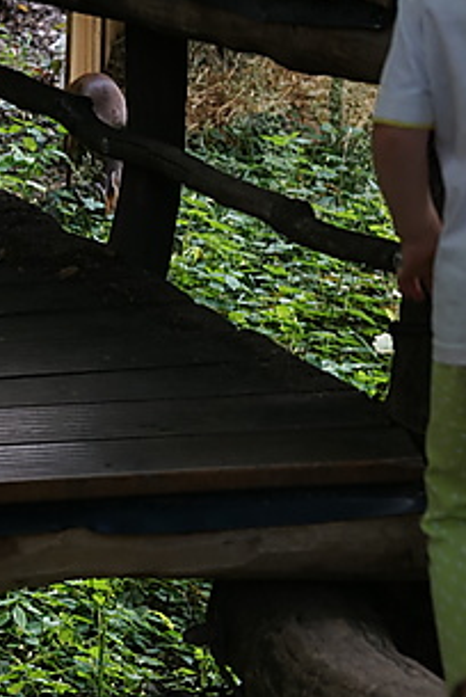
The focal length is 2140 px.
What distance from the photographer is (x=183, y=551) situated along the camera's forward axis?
3.01m

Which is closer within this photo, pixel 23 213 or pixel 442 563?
pixel 442 563

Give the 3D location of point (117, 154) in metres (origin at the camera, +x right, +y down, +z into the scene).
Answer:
(-0.22, -0.38, 4.16)

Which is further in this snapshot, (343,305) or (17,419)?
(343,305)

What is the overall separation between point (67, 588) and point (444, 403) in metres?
4.69

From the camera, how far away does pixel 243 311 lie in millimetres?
7667

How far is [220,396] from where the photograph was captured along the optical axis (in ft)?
10.6

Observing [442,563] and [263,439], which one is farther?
[263,439]

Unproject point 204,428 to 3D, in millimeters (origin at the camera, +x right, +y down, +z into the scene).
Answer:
(-41, 116, 3097)

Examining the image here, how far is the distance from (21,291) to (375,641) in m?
1.07

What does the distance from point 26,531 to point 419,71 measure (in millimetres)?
1001

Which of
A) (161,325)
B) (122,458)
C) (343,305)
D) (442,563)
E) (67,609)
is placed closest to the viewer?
(442,563)

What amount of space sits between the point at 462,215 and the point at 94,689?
413cm

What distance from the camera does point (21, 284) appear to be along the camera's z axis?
148 inches

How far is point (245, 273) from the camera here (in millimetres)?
8118

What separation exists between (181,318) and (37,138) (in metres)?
5.82

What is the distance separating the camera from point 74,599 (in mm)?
6737

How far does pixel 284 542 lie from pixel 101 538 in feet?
0.84

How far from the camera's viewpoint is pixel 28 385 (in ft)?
10.7

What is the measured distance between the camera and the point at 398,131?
232 cm

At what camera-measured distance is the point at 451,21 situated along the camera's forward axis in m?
2.25

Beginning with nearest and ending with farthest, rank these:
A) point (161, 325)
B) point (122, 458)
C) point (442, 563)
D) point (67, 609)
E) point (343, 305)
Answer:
1. point (442, 563)
2. point (122, 458)
3. point (161, 325)
4. point (67, 609)
5. point (343, 305)

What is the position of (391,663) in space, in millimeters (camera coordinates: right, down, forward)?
(209, 416, 2818)
